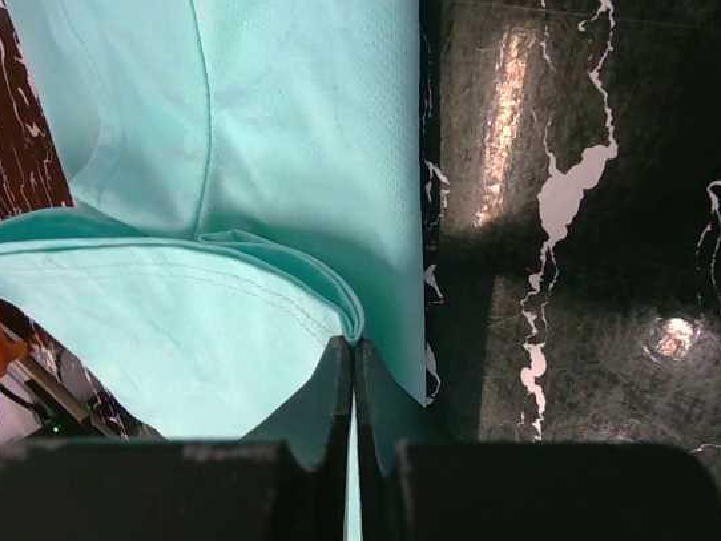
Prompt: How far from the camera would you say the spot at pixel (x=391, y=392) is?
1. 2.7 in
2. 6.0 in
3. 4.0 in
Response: 3. 4.0 in

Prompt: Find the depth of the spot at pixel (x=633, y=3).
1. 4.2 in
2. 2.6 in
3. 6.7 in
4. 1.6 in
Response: 1. 4.2 in

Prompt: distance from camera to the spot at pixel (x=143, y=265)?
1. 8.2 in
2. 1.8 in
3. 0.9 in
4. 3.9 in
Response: 1. 8.2 in

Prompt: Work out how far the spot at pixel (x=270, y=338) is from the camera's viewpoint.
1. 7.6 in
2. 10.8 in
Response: 1. 7.6 in

